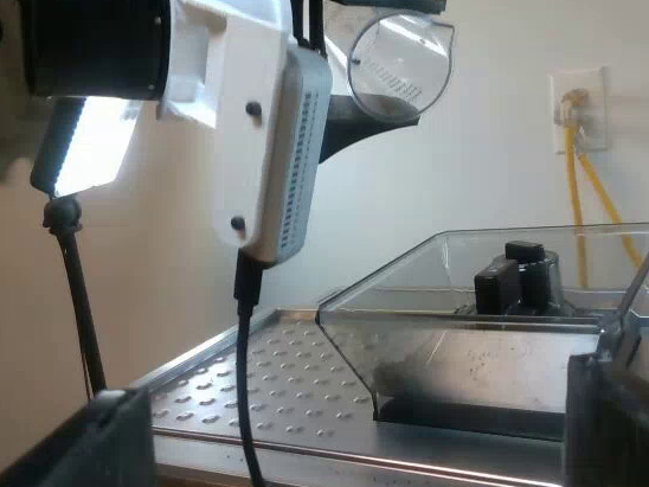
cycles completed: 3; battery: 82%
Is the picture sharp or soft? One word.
Soft
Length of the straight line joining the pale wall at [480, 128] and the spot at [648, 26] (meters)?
0.275m
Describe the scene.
A white and black device with a black cable hangs over a metal surface covered in raised bumps. To the right is a clear, smoky plastic container with a black part on it, and a lit panel on a thin black stand glows at the left. Yellow cords run from an outlet on the pale wall behind.
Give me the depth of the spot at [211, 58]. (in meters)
0.301m
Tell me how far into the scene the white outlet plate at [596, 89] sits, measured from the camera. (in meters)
1.063m
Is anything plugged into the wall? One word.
Yes
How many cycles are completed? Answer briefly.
3 cycles
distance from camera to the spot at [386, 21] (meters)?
0.352m
